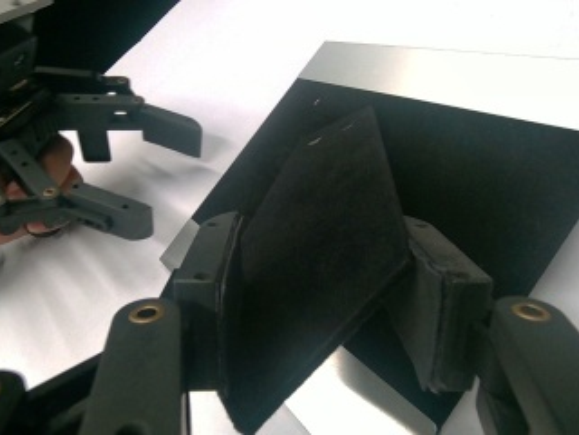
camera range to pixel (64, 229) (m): 0.294
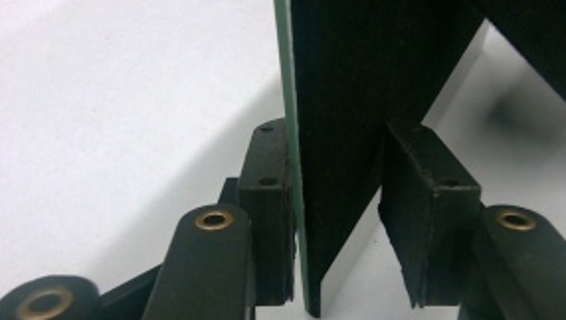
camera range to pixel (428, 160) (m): 0.085
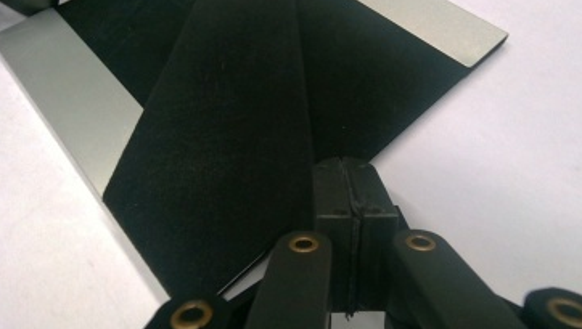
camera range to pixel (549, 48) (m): 0.141
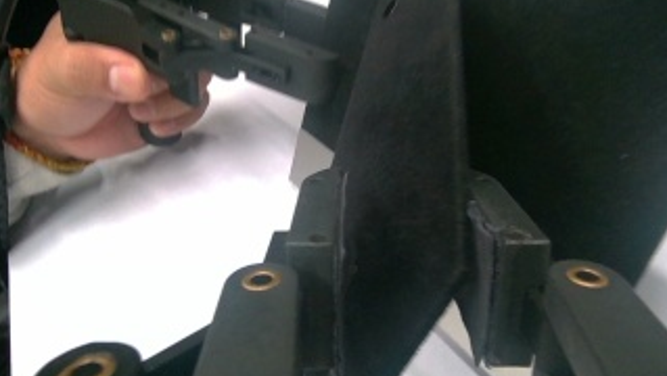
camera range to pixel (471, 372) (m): 0.144
